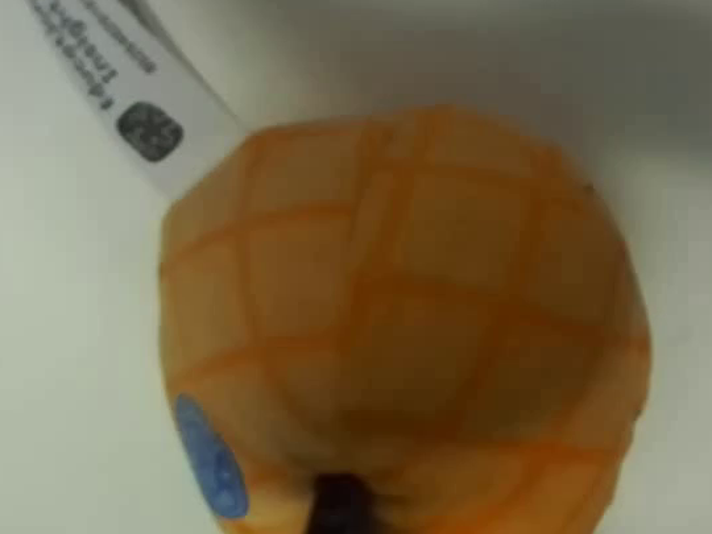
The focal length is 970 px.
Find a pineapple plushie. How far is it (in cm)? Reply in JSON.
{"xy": [409, 347], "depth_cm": 14.4}
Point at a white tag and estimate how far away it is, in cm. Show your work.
Location: (150, 99)
Edge pixels: (73, 80), (138, 23)
Span in the image = √((138 - 73)² + (80 - 23)²) = 86 px
Actual span ≈ 1.5 cm
Depth = focal length · actual span / span in the image = 970 · 1.5 / 86 = 16.9 cm
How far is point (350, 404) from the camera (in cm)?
14.4
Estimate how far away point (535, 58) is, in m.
0.18
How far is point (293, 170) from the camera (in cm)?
15.5
